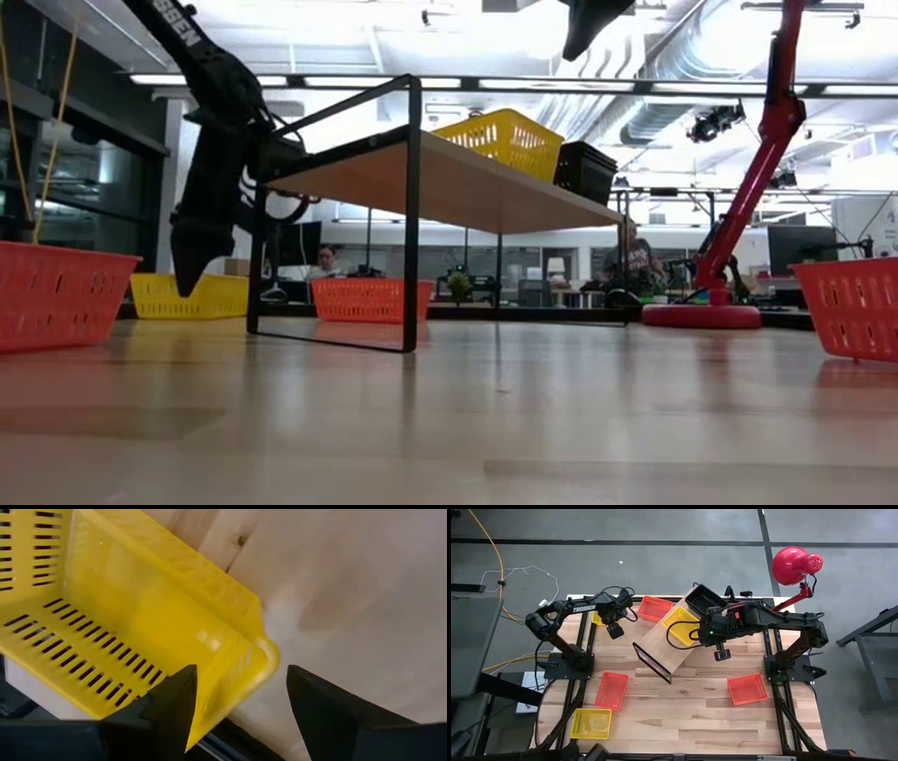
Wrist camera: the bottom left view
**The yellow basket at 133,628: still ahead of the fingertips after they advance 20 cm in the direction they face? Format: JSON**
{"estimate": false}

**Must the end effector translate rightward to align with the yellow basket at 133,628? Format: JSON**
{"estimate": false}

